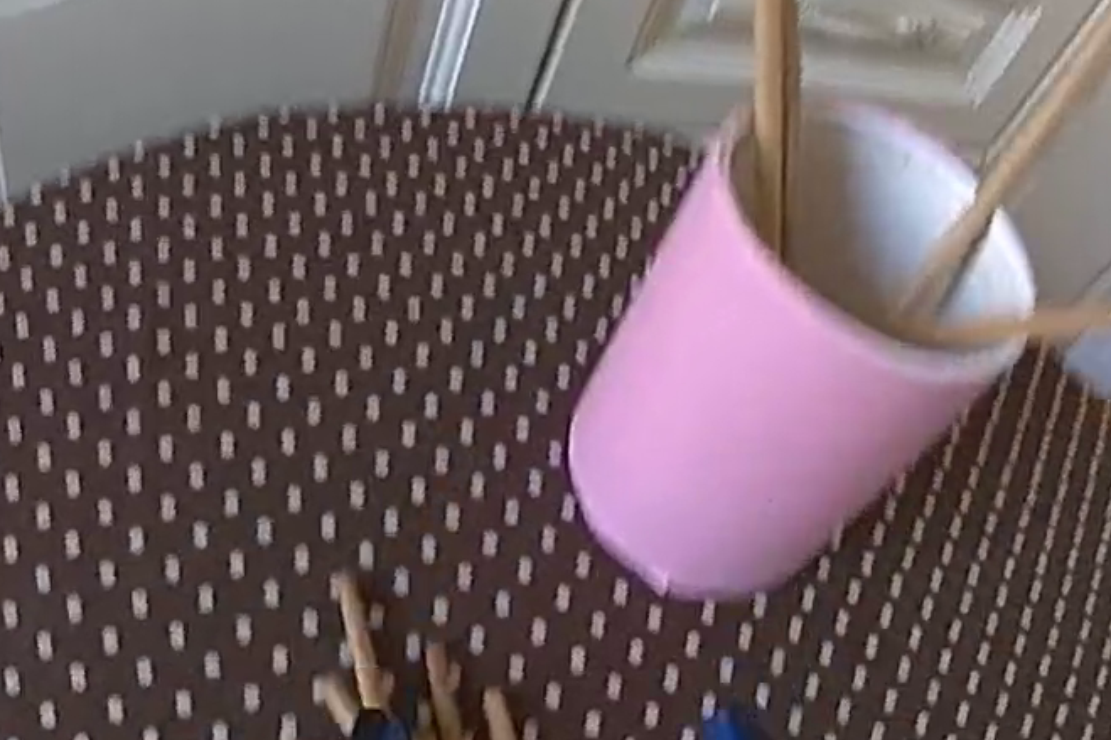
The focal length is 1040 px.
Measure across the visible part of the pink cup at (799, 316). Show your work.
Real size ≈ 13.6 cm
Edges: (590, 526), (959, 157)
Size in pixels = √((959 − 590)² + (526 − 157)²) = 522 px
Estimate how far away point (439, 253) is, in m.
0.32
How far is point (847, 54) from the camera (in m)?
0.62
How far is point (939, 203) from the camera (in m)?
0.24
